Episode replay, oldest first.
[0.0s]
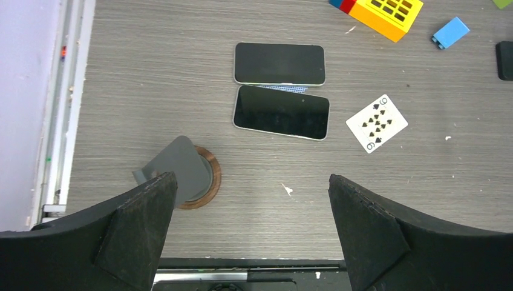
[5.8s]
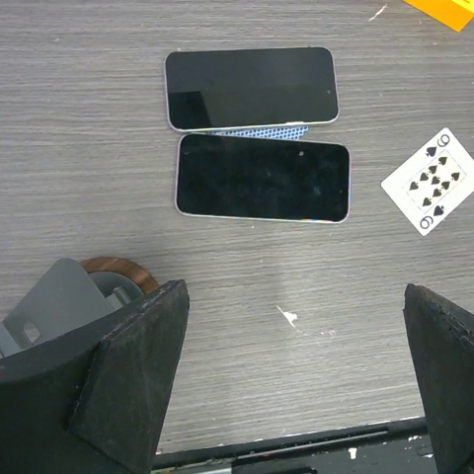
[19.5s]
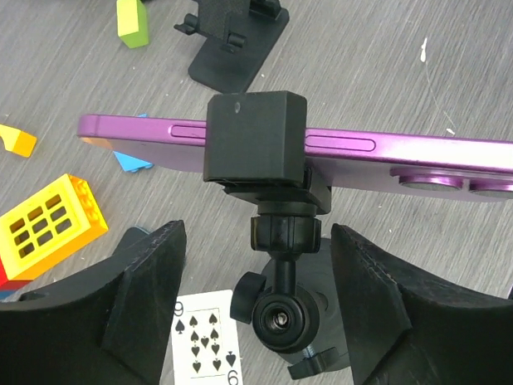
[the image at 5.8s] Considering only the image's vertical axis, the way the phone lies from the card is up.
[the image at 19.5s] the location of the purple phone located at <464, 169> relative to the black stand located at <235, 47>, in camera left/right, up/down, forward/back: 7 centimetres to the right, 13 centimetres down and 25 centimetres back
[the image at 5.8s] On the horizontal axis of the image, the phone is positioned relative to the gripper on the left.
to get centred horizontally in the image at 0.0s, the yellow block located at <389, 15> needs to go left.
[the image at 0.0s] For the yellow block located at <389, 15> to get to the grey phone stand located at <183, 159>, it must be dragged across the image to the left.
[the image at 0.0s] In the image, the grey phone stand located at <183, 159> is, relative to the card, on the left.
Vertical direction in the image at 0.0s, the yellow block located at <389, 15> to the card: down.
